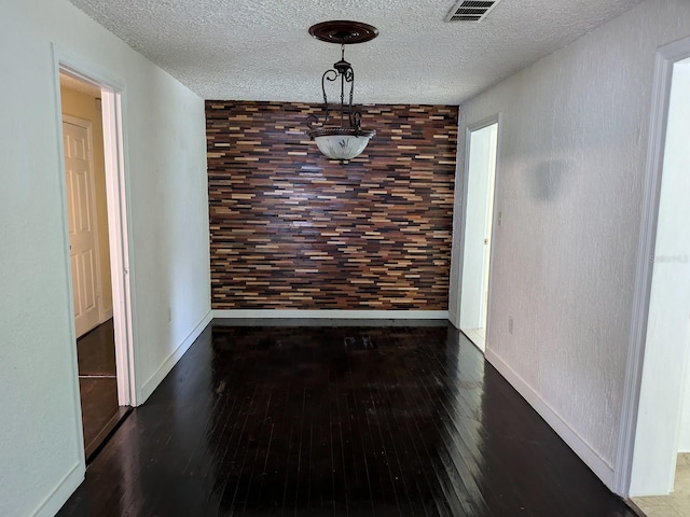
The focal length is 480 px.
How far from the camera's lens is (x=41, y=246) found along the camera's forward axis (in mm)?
2082

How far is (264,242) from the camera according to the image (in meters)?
5.46

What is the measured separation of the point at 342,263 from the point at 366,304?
56cm

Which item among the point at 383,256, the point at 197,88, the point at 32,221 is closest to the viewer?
the point at 32,221

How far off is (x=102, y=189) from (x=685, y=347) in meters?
5.29

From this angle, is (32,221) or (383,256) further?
(383,256)

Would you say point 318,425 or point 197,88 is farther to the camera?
point 197,88

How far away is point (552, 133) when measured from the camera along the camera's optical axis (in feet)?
10.3

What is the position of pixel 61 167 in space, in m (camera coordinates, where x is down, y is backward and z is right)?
(-0.43, -2.26, -1.32)

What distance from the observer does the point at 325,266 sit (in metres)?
5.51

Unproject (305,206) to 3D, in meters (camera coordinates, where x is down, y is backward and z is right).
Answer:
(-0.59, -5.42, -0.44)

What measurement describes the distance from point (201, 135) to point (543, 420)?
13.6 feet

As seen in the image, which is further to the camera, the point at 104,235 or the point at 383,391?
the point at 104,235

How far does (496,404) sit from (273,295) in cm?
291

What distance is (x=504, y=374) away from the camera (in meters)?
3.92

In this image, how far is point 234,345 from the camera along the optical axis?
4594mm

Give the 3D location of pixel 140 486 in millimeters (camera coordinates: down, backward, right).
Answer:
(1134, -2402, -1016)

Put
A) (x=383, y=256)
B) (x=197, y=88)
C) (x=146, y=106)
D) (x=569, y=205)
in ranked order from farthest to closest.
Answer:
(x=383, y=256)
(x=197, y=88)
(x=146, y=106)
(x=569, y=205)

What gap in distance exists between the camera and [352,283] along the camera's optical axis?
5.55m

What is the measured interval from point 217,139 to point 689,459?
4865mm

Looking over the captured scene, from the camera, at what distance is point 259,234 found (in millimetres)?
5445

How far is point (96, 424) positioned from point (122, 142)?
1759mm

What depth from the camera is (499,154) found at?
4.08 m
